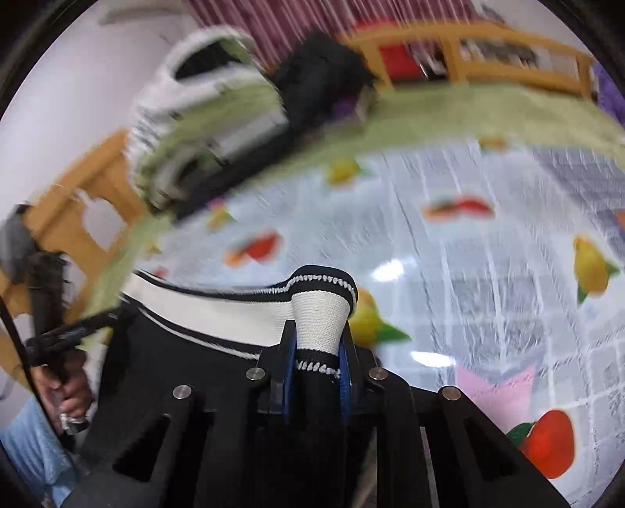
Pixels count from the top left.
Question: Please report the distance between the lens and the surface at (446, 393).
Answer: about 6.6 centimetres

Question: Please report the distance between the lens and the surface at (274, 142).
Answer: about 46.3 centimetres

Question: Please report the distance between the lens and the surface at (379, 201).
Answer: about 26.8 centimetres

Question: Please report the distance between the lens and the surface at (440, 118).
Answer: about 40.1 centimetres

Question: Please report the distance between the lens and the surface at (284, 373).
Answer: about 7.8 centimetres

